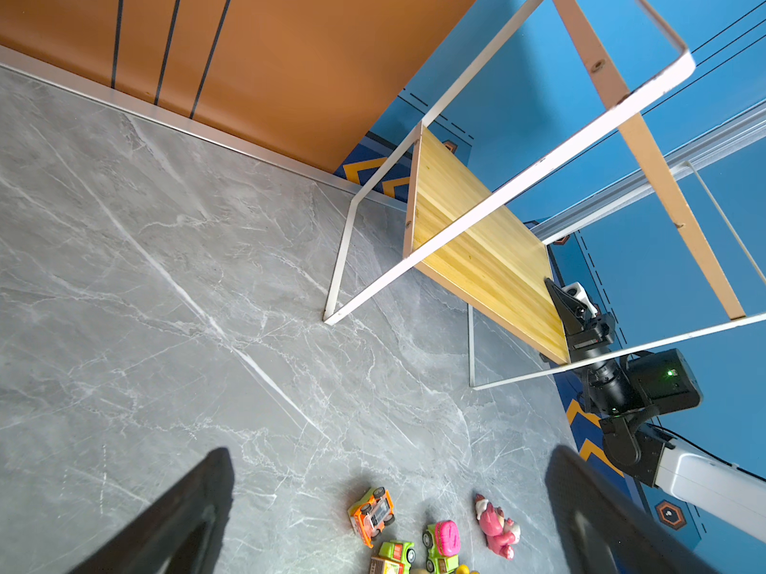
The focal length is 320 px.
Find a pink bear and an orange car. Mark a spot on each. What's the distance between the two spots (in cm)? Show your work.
Pink bear: pixel (501, 531), depth ≈ 42.0 cm
Orange car: pixel (371, 515), depth ≈ 31.3 cm
Offset in the image plane ≈ 18.8 cm
Depth offset = 42.0 − 31.3 = 10.7 cm
Straight-line distance = √(offset in the image plane² + depth offset²) = √(18.8² + 10.7²) = 21.6 cm
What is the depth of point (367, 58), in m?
0.372
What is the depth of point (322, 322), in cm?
38.9
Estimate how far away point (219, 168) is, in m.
0.372
